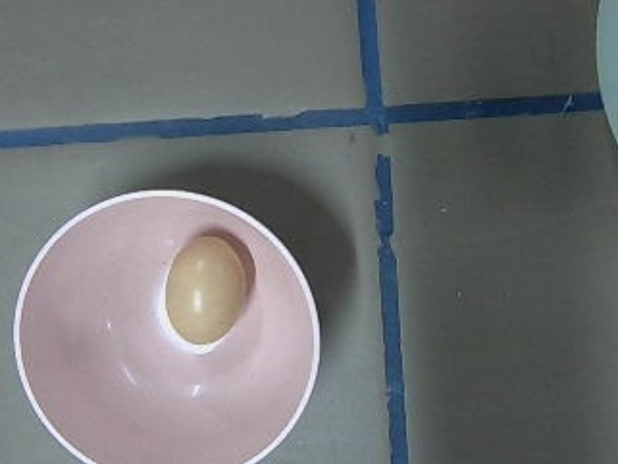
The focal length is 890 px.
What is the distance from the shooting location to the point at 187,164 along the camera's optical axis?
471 millimetres

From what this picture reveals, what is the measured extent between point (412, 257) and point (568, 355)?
10.1 cm

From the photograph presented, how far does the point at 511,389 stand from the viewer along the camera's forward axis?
0.483 meters

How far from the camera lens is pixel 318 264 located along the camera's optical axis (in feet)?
1.564

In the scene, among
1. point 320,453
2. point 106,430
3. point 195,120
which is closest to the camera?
point 106,430

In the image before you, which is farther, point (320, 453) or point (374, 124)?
point (320, 453)

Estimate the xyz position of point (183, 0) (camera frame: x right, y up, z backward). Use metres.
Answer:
(-0.064, 0.118, -0.455)

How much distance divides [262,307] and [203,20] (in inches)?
5.97

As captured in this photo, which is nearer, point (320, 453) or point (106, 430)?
point (106, 430)

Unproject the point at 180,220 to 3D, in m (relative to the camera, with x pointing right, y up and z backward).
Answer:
(-0.067, 0.006, -0.468)

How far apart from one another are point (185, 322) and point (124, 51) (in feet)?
0.469

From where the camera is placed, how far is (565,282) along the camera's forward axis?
18.50 inches

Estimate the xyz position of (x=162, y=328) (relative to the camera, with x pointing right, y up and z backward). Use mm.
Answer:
(-78, -51, -481)

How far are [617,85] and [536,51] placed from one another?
6.0 cm

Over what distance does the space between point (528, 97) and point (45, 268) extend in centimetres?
25.3

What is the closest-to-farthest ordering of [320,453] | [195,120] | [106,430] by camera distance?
[106,430] → [195,120] → [320,453]

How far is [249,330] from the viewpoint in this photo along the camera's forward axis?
1.559 feet

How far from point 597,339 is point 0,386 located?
32.8 cm

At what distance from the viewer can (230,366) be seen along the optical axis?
47.6 cm

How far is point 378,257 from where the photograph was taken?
47.4 cm

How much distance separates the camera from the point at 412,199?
46.7cm

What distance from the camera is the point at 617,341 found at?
1.556ft

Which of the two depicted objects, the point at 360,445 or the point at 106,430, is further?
the point at 360,445
